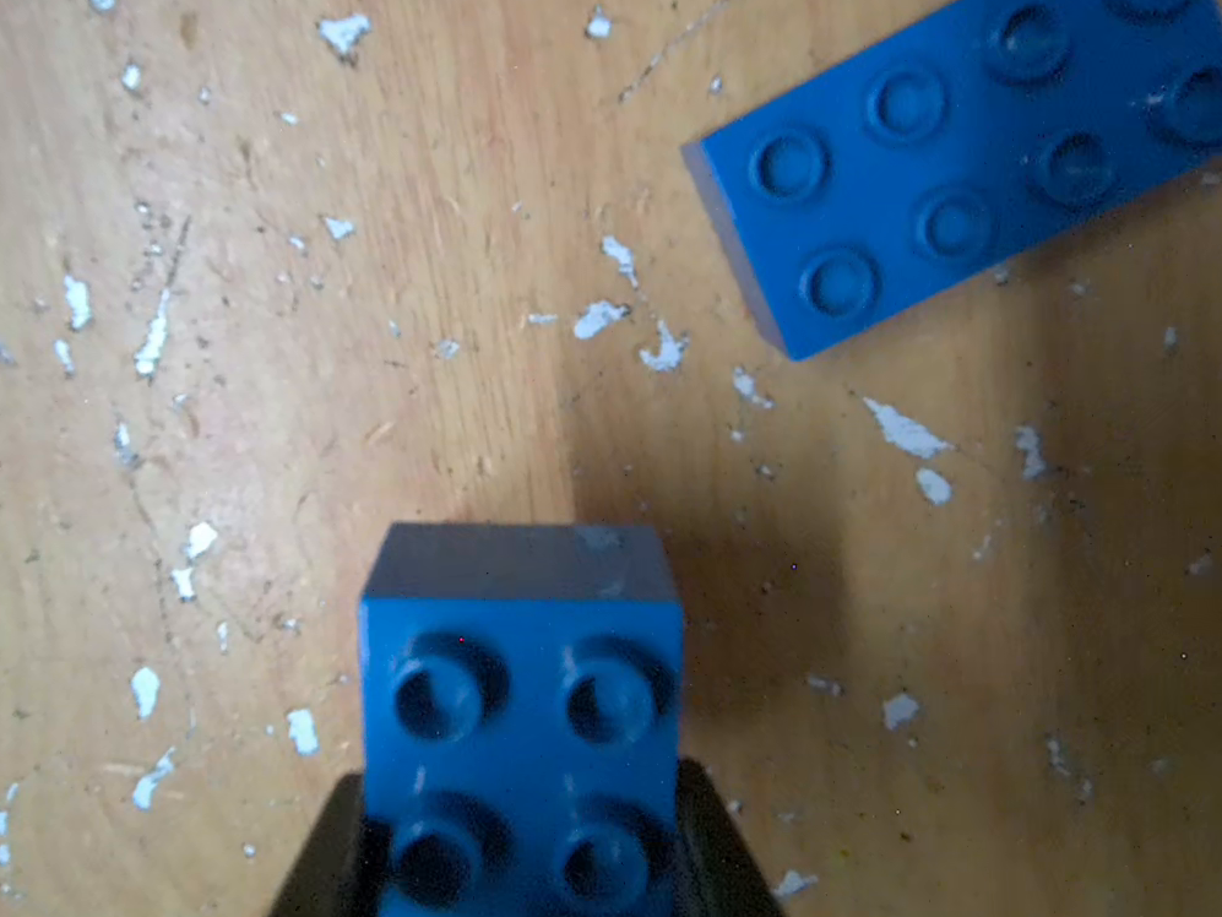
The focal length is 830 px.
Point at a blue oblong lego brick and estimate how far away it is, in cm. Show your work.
Pixel: (1060, 88)
Edges: (922, 19), (1035, 244)
Apparent size = sqrt((1035 - 922)^2 + (244 - 19)^2) = 252 px
True size: about 3.1 cm
Distance = focal length * true size / apparent size = 830 * 3.1 / 252 = 10.2 cm
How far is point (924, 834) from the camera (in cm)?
14.2
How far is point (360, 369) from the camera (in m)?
0.136
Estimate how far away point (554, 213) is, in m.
0.129
